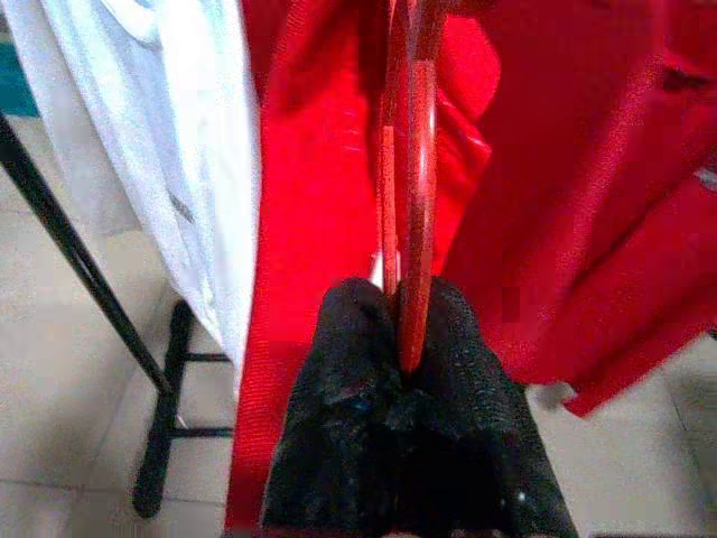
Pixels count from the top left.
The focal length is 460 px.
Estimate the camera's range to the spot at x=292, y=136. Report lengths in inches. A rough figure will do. 6
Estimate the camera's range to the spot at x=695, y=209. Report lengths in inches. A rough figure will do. 15
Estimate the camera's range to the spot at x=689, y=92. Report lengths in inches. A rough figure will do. 13
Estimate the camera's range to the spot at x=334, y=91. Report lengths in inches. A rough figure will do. 6
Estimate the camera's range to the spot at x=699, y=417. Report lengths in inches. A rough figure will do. 35
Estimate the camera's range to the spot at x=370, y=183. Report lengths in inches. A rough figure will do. 6
